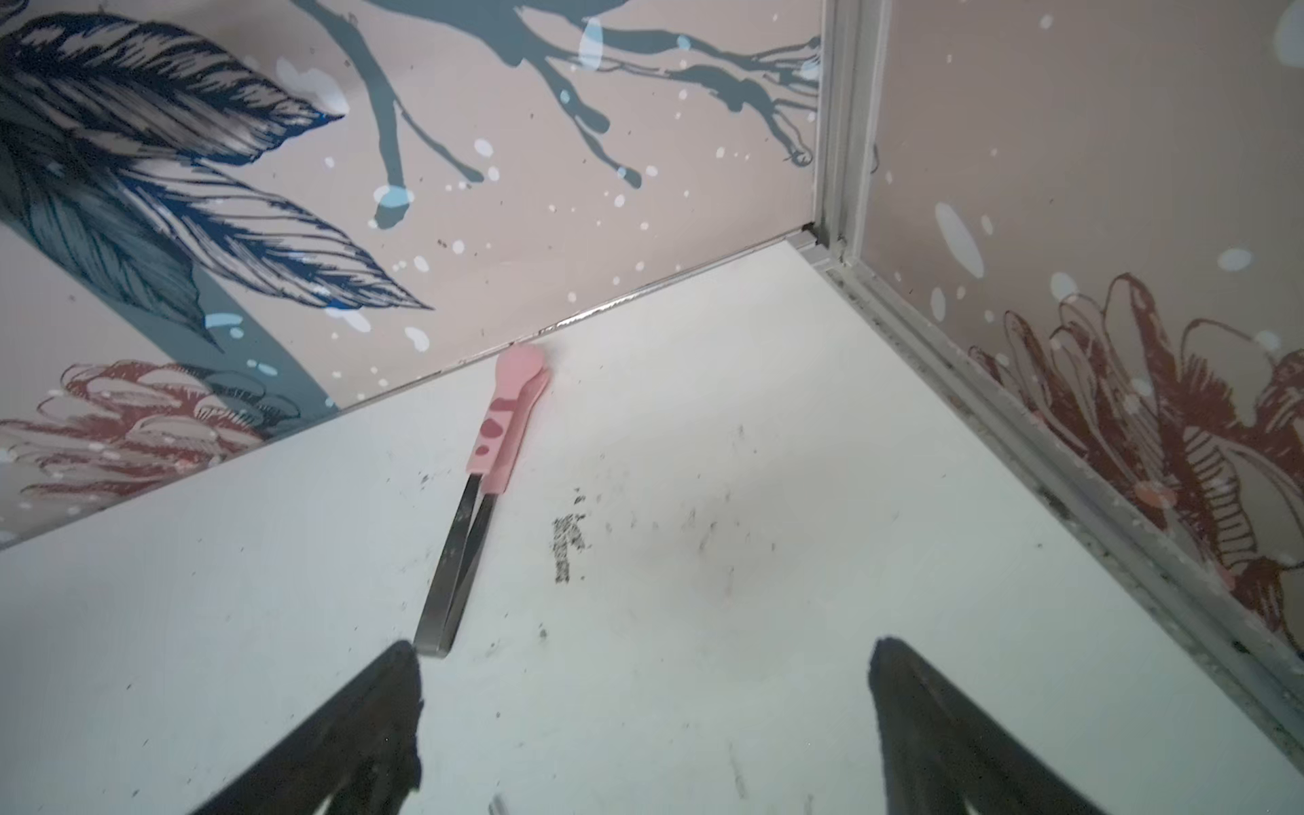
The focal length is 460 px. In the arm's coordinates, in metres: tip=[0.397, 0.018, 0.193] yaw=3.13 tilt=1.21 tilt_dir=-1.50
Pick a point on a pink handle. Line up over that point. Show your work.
Pink handle: at (518, 366)
Going straight down, the gripper lands at: (719, 768)
Gap right in the image ≈ -0.143 m
Gap up in the image ≈ 0.263 m
Image right, in the arm's axes = (cos(yaw), sin(yaw)) = (cos(3.13), sin(3.13)) = (-1.000, 0.012)
Image up, in the arm's axes = (-sin(yaw), cos(yaw)) = (-0.012, -1.000)
Move = gap right × image right + gap up × image up = -0.143 × (-1.000, 0.012) + 0.263 × (-0.012, -1.000) = (0.140, -0.265) m
Goal = tip + move = (0.397, 0.018) + (0.140, -0.265) = (0.537, -0.247) m
Distance to move = √(0.140² + (-0.265)²) = 0.300 m
Lined up already (within 0.02 m)? 0.300 ≥ 0.02, so no
